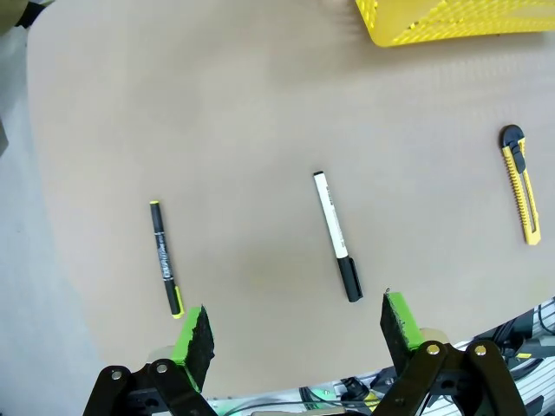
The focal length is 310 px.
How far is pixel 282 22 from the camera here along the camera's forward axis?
0.940ft

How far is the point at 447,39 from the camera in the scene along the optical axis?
0.27 metres

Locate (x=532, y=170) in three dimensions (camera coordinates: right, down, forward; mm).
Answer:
(303, -46, 281)

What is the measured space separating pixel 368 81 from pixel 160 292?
1.050 ft

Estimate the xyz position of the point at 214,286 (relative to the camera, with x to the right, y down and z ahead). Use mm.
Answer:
(-66, 83, 329)

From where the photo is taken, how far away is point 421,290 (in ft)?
1.02

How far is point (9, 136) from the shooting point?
1.08 meters

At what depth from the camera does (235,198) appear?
314 mm

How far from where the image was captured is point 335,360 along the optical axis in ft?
1.08

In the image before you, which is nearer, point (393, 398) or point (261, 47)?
point (393, 398)

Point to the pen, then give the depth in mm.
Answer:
(166, 258), 324 mm

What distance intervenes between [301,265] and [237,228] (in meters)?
0.08

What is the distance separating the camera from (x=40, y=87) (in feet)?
1.05

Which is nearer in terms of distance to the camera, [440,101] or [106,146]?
[440,101]

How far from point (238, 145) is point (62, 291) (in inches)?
51.89

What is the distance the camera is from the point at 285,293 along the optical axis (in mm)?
323

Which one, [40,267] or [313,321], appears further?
[40,267]

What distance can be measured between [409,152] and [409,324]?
229mm
